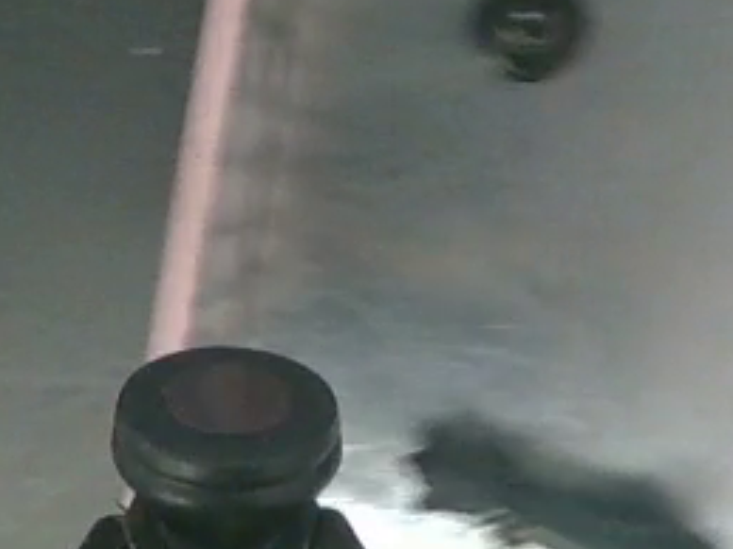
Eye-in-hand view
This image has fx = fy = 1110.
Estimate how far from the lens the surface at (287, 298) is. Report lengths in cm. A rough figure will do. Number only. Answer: 17
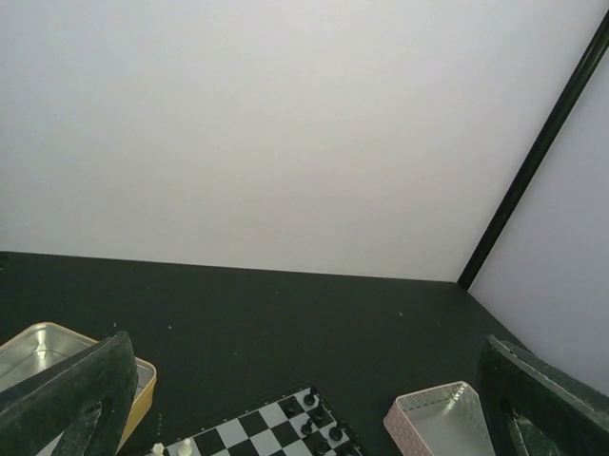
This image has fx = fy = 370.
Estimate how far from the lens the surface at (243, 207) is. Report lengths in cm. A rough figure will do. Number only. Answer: 82
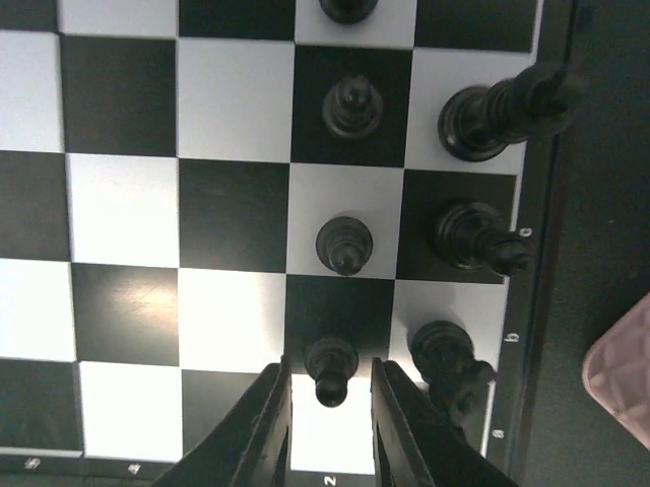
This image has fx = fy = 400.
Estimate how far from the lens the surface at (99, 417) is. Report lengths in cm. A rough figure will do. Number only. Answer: 12
